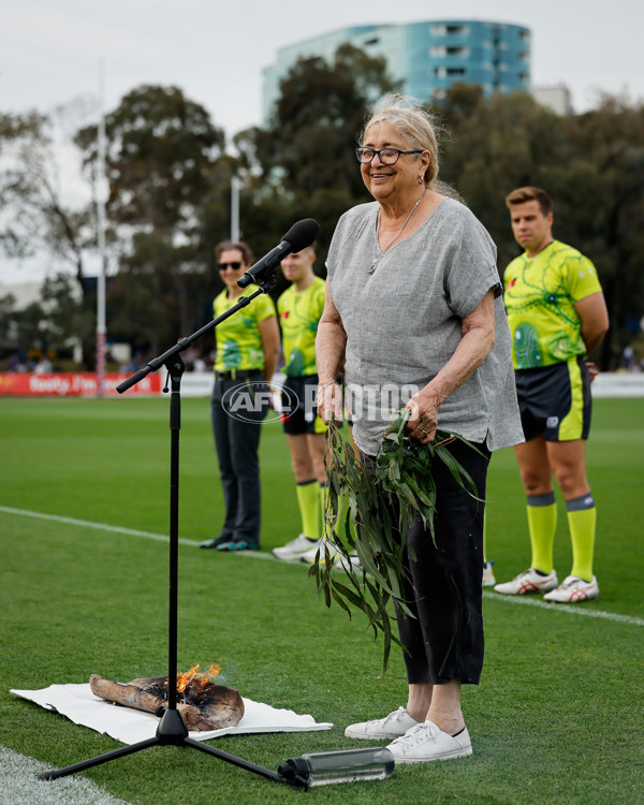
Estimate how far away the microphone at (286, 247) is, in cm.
377.0
